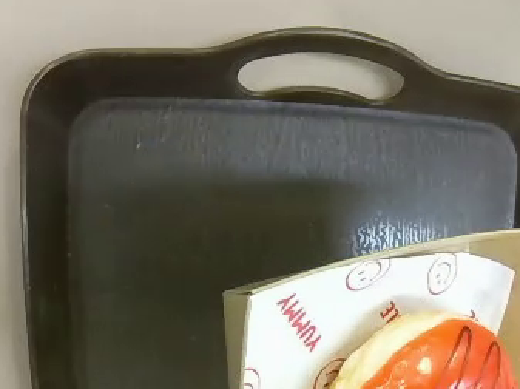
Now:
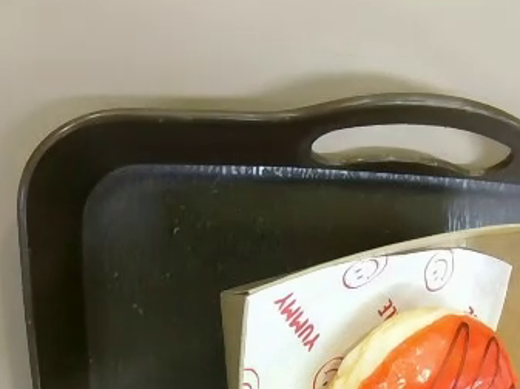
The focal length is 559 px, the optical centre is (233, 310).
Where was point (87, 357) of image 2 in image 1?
[69, 249]
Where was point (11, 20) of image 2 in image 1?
[24, 0]
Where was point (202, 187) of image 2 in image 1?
[159, 113]
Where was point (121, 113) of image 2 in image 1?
[96, 51]
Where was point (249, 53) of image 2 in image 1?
[193, 17]
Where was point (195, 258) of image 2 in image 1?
[154, 168]
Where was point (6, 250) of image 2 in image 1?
[12, 164]
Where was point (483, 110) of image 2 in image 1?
[364, 36]
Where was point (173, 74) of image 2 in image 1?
[138, 34]
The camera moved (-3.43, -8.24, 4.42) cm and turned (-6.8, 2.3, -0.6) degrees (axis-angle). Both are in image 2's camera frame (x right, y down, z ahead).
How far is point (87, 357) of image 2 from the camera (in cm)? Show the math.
Match in image 1: (69, 249)
Lens distortion: too large to triangulate
Depth ≈ 22.0 cm
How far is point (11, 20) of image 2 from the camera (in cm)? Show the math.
Match in image 1: (24, 0)
Lens distortion: too large to triangulate
Depth ≈ 17.2 cm
